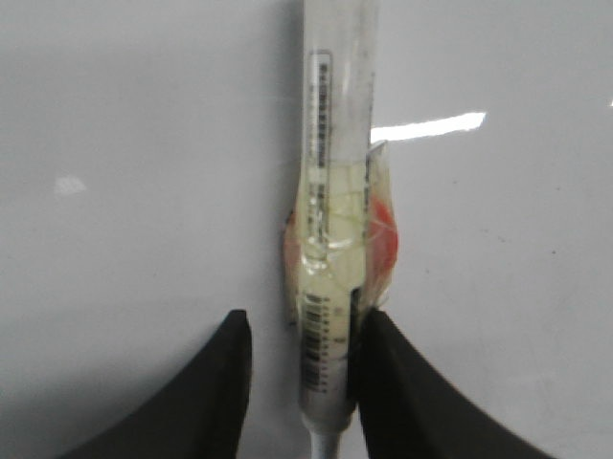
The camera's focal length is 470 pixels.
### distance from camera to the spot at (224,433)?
9.5 centimeters

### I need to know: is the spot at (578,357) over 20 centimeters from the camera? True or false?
false

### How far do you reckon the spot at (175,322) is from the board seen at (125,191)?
3.8 centimeters

